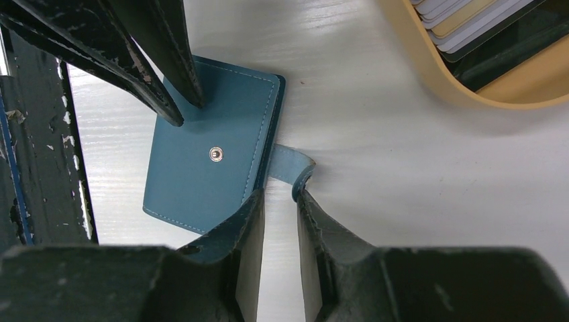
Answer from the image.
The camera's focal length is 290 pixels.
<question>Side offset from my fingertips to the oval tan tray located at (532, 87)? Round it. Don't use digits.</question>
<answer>thirteen centimetres to the right</answer>
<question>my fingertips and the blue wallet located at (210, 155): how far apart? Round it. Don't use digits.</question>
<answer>five centimetres</answer>
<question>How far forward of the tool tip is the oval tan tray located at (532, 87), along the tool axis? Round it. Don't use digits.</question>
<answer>four centimetres</answer>
